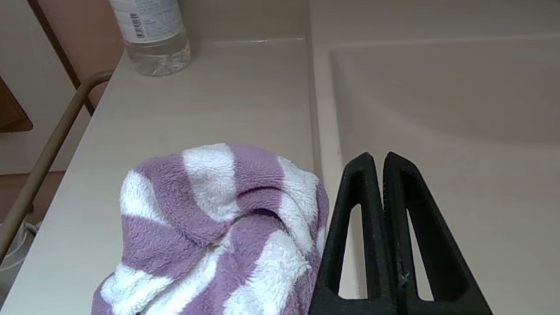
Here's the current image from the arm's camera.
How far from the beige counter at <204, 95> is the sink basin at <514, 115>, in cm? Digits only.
33.5
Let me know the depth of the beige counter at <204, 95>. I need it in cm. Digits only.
47.5
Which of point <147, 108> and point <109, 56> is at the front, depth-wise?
point <147, 108>
